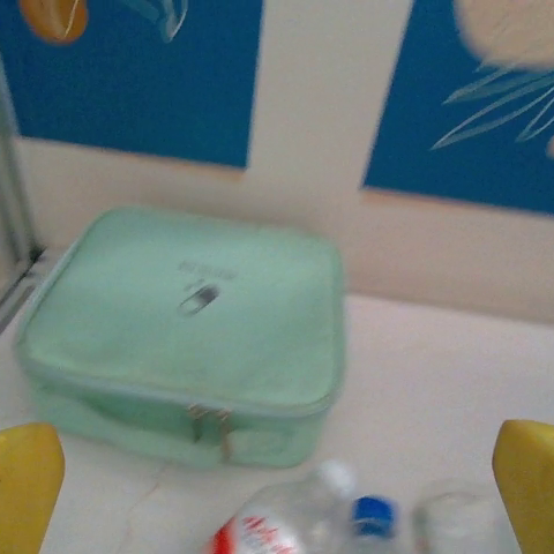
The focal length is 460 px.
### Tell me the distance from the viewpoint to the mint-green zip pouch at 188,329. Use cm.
36.3cm

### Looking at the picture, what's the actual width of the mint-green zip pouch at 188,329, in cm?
25.0cm

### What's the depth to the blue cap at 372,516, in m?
0.310m

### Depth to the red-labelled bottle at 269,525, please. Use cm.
27.9cm

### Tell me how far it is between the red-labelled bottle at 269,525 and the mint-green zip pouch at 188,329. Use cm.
15.4cm

